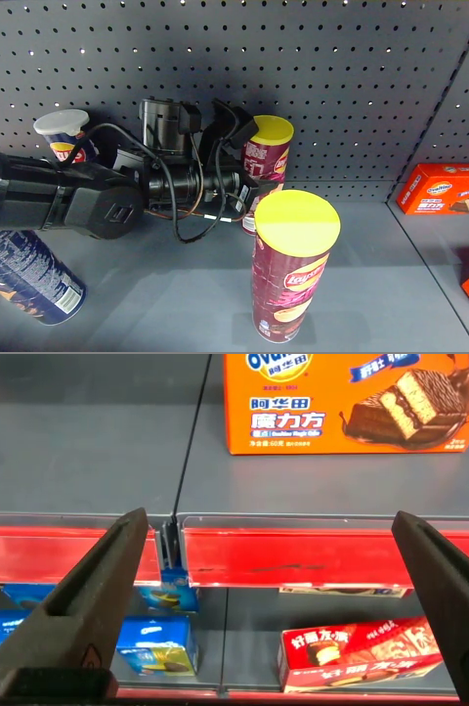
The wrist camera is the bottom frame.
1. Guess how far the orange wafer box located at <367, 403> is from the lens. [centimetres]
Depth: 20.4 cm.
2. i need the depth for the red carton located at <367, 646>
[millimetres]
Roughly 421 mm.
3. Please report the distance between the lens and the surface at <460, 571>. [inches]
Depth: 3.4 in.
